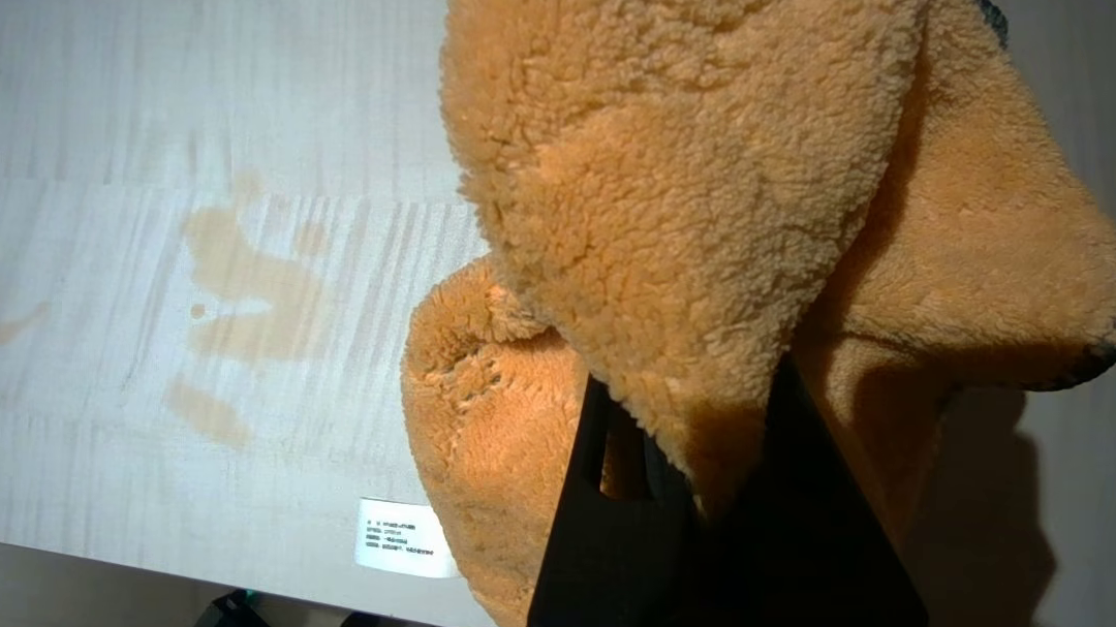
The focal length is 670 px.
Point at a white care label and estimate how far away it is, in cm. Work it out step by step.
Pixel: (400, 533)
Edges: (405, 573), (414, 506)
Span in pixels = √((414 - 405)² + (573 - 506)²) = 68 px
Physical span ≈ 3.2 cm
Depth = focal length · physical span / span in pixels = 670 · 3.2 / 68 = 31.5 cm
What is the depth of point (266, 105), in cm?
36.0
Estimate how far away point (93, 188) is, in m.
0.38
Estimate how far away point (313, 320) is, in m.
0.34
